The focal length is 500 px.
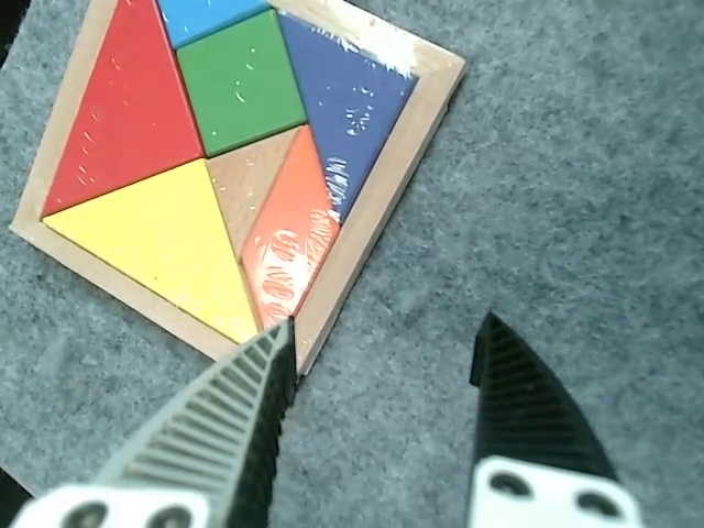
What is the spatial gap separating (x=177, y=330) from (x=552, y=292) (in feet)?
0.39

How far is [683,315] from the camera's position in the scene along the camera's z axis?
0.14m

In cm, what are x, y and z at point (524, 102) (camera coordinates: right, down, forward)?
(5.1, -4.3, 14.1)

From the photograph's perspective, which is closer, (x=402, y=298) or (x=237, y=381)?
(x=237, y=381)

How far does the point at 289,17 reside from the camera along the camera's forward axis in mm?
144

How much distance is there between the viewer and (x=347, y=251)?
150 mm

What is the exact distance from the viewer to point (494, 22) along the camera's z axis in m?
0.14

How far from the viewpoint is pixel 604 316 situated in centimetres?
14.3

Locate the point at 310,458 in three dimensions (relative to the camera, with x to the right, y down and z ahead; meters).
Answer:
(-0.010, 0.068, 0.171)

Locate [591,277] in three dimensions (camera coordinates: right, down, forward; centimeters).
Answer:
(7.1, 0.6, 14.3)

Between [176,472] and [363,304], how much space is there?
0.291 feet

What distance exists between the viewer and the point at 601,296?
14.3 cm

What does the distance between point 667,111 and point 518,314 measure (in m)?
0.07

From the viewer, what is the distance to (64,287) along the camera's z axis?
18.4 cm

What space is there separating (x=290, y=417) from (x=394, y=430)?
0.116 feet

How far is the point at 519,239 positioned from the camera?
0.479ft

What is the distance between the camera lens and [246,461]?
8.2cm

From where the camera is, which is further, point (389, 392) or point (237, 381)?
point (389, 392)
